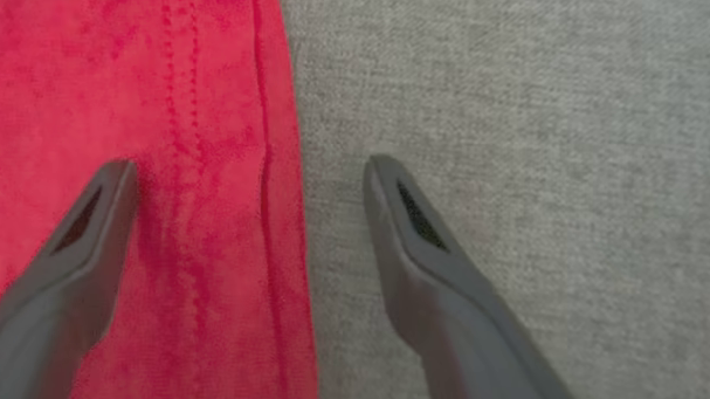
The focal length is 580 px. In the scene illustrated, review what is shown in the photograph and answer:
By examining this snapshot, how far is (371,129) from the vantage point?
10.9 centimetres

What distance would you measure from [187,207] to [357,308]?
0.122ft

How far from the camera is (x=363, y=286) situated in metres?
0.104

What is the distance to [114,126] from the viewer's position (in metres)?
0.112

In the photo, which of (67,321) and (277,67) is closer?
(67,321)

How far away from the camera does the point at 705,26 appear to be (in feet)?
0.368

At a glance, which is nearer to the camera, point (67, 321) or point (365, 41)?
point (67, 321)

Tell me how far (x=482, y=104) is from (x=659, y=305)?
4.4cm

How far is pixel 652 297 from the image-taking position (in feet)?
0.337

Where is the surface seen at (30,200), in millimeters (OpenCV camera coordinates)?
(-67, 0, 110)

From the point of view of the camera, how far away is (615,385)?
0.100 metres

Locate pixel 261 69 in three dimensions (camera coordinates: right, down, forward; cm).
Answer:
(-1.9, -2.7, 11.6)

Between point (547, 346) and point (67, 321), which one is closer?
point (67, 321)

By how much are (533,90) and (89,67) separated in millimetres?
90

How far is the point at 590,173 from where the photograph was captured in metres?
0.107

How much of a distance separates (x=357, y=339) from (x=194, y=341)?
30mm

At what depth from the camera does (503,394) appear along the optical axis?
0.068 m

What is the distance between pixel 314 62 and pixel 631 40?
5.9 centimetres

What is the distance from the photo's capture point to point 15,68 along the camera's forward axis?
11.5 centimetres

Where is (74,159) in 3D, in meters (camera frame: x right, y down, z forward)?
(-0.058, -0.008, 0.111)

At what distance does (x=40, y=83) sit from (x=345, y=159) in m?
0.069
